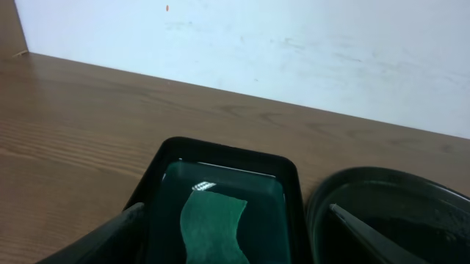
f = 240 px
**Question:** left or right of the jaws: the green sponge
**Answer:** left

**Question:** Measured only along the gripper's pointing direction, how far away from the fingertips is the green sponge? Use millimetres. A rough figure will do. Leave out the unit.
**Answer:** 124

